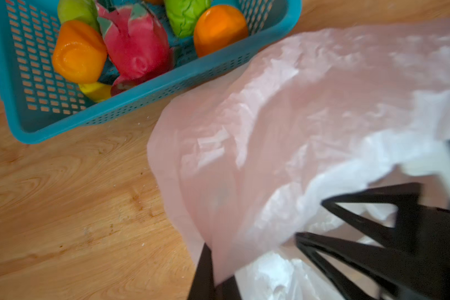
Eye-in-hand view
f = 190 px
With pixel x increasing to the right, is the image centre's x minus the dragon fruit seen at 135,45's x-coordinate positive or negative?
Positive.
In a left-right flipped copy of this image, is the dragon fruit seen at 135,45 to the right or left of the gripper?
Right.
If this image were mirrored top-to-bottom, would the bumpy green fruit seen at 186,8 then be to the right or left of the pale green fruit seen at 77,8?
Right.
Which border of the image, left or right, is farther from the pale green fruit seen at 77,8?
Right.
